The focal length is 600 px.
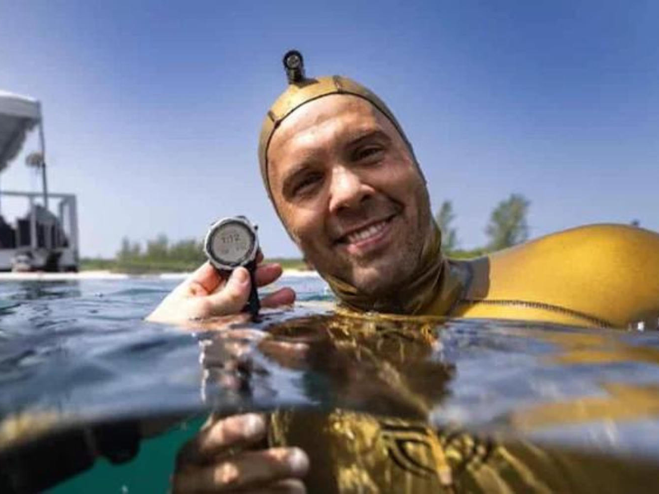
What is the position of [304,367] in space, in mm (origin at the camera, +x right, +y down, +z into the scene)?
(-101, 488, 2419)

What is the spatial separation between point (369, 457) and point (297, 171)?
1.71 m

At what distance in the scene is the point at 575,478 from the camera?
202 centimetres

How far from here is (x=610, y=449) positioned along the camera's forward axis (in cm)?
204

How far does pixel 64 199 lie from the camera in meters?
17.4

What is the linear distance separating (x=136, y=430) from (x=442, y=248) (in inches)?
78.0

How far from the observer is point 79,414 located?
2165 mm

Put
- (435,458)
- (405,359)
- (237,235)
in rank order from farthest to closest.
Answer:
(237,235)
(405,359)
(435,458)

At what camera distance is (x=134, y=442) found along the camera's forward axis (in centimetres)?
231

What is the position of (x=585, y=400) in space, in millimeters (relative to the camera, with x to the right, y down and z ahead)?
(888, 530, 2052)

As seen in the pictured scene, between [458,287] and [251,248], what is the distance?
49.5 inches

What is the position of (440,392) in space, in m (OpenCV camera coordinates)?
(0.40, 0.52, 2.13)

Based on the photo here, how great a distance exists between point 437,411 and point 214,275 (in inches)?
51.9

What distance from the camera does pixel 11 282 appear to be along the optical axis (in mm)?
11841

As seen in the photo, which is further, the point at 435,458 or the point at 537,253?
the point at 537,253

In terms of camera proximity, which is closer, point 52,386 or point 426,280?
point 52,386

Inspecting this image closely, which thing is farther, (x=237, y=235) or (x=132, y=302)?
(x=132, y=302)

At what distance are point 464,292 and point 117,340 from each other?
188 centimetres

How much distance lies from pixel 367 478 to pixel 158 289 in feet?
27.7

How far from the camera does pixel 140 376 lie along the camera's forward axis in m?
2.45

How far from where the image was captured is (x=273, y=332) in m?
2.87

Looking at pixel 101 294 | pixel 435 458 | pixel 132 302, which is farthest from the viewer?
pixel 101 294

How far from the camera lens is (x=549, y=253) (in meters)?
3.14
